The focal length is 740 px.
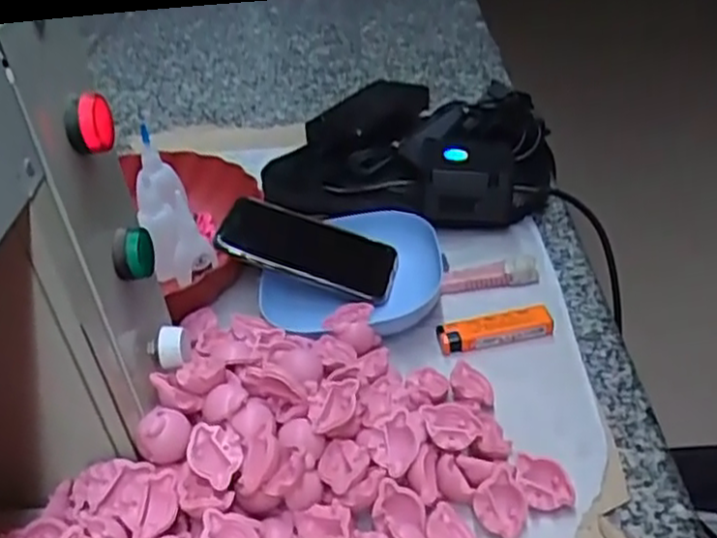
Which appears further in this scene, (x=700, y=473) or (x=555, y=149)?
(x=700, y=473)

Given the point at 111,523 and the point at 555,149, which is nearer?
the point at 111,523

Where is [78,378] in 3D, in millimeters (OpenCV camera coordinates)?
(-142, 56, 376)

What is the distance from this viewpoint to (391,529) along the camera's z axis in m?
0.383

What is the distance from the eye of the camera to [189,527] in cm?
39.0

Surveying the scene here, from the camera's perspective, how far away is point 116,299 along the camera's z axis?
40.7 cm

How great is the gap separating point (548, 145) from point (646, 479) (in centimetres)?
39.7

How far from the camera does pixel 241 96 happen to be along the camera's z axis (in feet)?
3.260

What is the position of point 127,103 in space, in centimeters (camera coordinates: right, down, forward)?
(-31.7, -22.8, 101.4)

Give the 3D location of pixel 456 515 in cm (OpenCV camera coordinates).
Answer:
(5.4, 13.7, 41.0)

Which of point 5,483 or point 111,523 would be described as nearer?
point 111,523

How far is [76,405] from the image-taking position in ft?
1.275

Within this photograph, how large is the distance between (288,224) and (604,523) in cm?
33.6

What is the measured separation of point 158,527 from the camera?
0.378 metres

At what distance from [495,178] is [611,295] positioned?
0.136 m

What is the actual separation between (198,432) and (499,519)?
17.0 cm

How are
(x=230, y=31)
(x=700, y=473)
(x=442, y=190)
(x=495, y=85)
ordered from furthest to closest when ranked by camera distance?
(x=230, y=31) → (x=700, y=473) → (x=495, y=85) → (x=442, y=190)

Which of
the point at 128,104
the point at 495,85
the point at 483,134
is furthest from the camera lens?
the point at 128,104

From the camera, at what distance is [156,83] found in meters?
1.060

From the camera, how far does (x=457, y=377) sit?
0.471 m

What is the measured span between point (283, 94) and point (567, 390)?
0.630 meters

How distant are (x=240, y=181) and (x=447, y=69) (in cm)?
45.2

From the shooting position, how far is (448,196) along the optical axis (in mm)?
614
